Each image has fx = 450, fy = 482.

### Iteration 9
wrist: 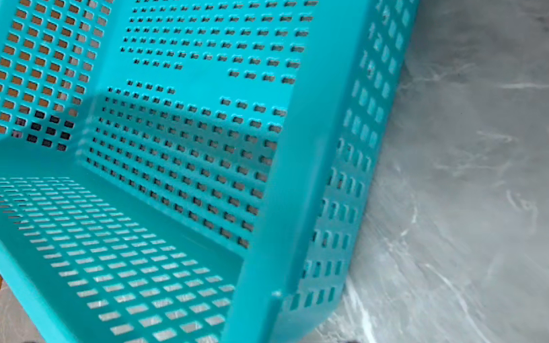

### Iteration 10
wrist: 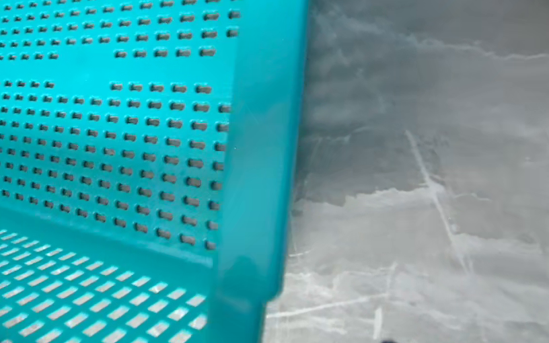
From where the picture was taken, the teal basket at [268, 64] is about 10.7 cm away.
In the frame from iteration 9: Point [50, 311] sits 17.9 cm from the camera.
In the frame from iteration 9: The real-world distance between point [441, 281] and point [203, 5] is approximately 22.8 cm.
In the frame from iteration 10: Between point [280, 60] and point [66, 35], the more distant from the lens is point [66, 35].
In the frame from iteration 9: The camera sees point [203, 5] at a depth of 32.4 cm.
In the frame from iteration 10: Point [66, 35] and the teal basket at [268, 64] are 21.3 cm apart.
